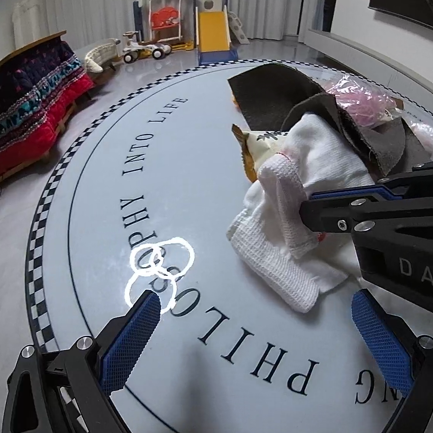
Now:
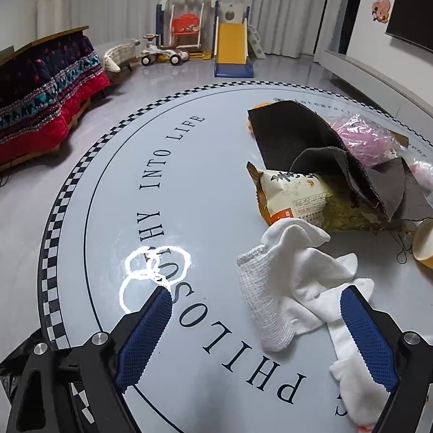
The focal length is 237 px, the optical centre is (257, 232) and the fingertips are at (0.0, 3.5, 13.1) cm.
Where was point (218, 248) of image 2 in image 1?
[209, 226]
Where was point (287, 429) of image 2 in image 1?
[301, 424]
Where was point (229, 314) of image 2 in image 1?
[225, 298]
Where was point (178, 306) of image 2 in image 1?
[167, 294]
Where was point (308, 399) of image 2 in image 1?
[323, 388]
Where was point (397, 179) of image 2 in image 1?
[397, 138]
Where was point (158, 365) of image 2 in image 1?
[149, 362]
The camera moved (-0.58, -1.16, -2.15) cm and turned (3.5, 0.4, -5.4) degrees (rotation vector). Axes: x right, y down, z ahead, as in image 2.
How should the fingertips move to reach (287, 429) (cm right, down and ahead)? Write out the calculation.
Same point in image 1: (301, 424)
Lens distortion: too large to triangulate
Depth by eye ≈ 12.1 cm
Right of the camera ≈ 2.1 cm
Down from the camera ≈ 13.8 cm
Offset = (right, down, depth) - fingertips = (2.1, 13.8, 12.1) - (0.0, 3.5, 13.1) = (2.1, 10.3, -1.0) cm
Between the fingers? no
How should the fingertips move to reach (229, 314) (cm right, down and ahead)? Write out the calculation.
Same point in image 1: (225, 298)
Lens distortion: small
With the camera's turn undone = (225, 298) rotated by (-3.5, -0.4, 5.4) degrees = (216, 310)
Shift in x = 216 - 229 = -13 px
Pixels from centre = 216 - 257 = -41 px
Depth = (focal length × move right - pixels from centre × move ahead) / shift = (237 × (-0.58) - (-41) × (-2.15)) / (-13) = (-137.46 - 88.15) / (-13) = -225.61 / (-13) = 17.4 cm
Right of the camera ≈ -2.2 cm
Down from the camera ≈ 6.3 cm
Offset = (right, down, depth) - fingertips = (-2.2, 6.3, 17.4) - (0.0, 3.5, 13.1) = (-2.2, 2.8, 4.3) cm
Between the fingers? no
